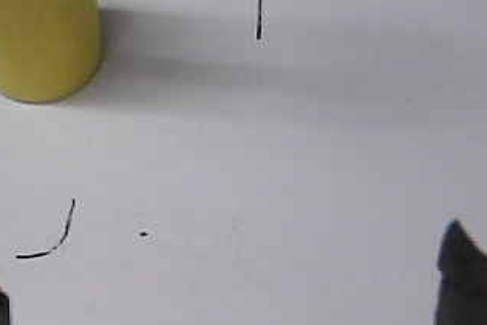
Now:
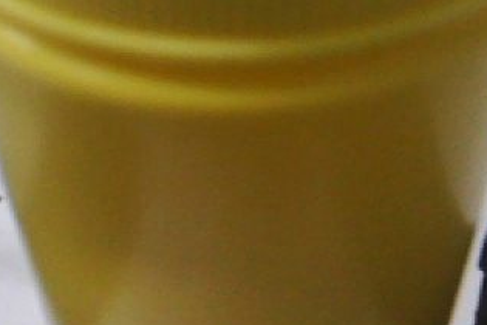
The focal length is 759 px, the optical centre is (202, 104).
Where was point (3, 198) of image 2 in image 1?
out of view
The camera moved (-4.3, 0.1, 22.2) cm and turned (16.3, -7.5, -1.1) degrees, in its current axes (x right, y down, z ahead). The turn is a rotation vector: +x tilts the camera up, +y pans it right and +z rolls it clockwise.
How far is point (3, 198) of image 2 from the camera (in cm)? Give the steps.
Match in image 1: out of view, so can't triangulate
Estimated depth: about 24.7 cm
